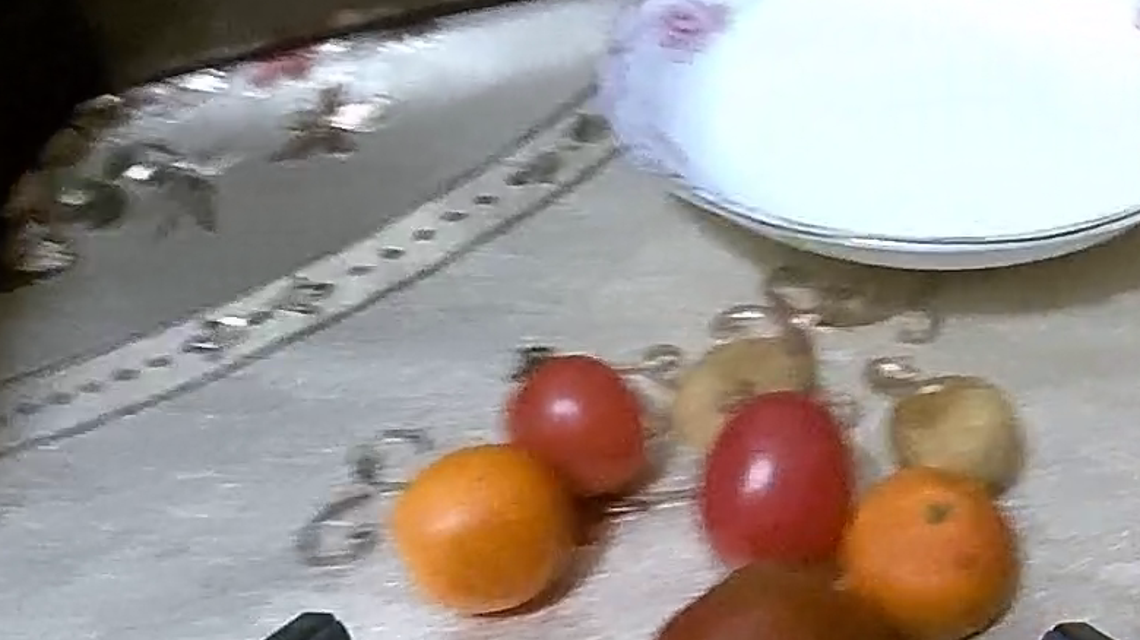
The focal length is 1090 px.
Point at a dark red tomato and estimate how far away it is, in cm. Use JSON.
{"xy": [773, 500], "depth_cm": 19.3}
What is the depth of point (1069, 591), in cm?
19.6
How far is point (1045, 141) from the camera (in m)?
0.29
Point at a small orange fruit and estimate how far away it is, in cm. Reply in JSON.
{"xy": [928, 539], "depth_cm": 18.4}
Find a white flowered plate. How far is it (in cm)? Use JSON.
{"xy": [864, 85], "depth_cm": 31.3}
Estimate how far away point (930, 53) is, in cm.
32.1
